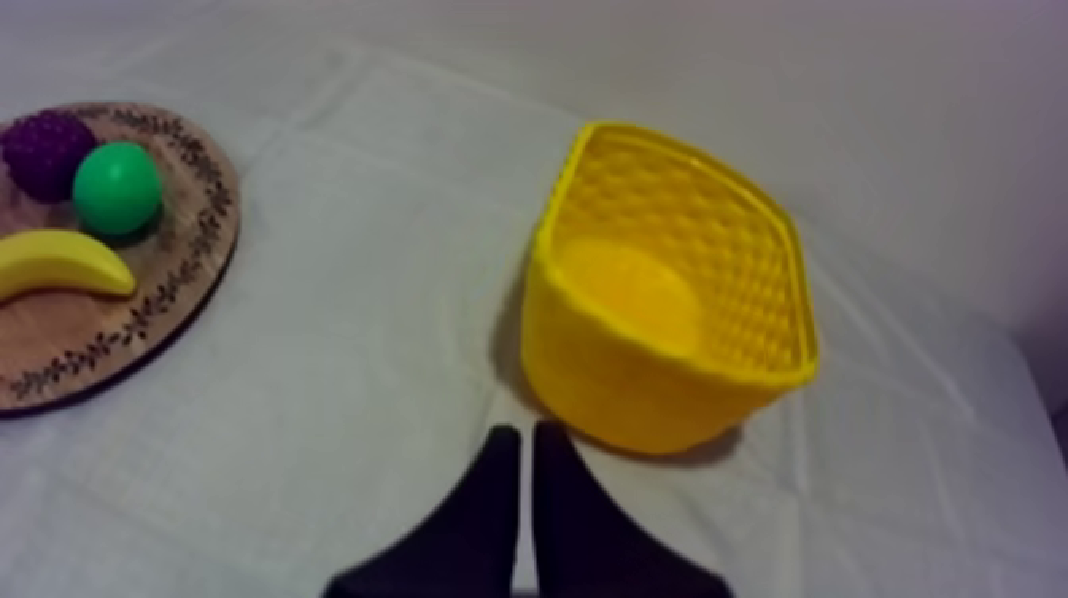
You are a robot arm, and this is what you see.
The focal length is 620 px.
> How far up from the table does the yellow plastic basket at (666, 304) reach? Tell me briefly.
Its top is 0.108 m up.
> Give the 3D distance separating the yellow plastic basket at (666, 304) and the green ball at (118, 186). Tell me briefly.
It's about 0.407 m.
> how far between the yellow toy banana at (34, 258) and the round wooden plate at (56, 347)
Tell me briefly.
Looks like 0.059 m.
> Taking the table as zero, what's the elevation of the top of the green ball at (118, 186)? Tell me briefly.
Its top is 0.055 m up.
